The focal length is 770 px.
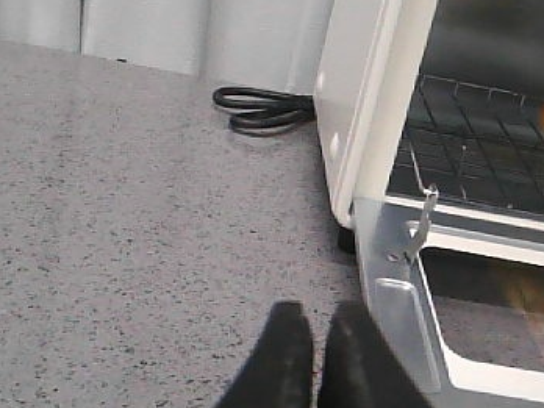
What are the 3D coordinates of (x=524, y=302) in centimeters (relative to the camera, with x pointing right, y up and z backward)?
(14.4, -5.6, -44.0)

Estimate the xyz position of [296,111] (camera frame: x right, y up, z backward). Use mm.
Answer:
(20, 75, -625)

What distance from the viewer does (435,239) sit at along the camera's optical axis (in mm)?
403

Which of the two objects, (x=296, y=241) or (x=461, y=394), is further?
(x=296, y=241)

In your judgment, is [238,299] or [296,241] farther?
[296,241]

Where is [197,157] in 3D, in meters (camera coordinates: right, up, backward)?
(-0.051, 0.033, -0.538)

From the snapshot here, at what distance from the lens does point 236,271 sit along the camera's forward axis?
1.374ft

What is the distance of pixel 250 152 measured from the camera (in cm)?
56.2

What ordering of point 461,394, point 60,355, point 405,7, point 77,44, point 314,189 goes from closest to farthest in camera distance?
point 461,394 < point 60,355 < point 405,7 < point 314,189 < point 77,44

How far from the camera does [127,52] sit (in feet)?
2.25

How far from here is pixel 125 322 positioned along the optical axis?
1.194 ft

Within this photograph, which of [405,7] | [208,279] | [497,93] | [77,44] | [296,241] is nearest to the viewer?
[405,7]

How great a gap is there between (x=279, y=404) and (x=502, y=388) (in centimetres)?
24.6

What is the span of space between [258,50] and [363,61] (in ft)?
1.01

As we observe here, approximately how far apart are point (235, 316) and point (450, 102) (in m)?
0.30

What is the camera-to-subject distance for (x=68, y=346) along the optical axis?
1.127 ft

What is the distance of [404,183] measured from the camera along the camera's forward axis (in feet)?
1.47

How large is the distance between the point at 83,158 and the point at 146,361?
0.650 feet

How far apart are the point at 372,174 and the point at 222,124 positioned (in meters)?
0.21

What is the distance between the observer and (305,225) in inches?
18.75

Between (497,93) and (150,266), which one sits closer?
(150,266)

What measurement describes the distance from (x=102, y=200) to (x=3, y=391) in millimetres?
163

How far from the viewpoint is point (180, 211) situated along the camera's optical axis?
1.523ft
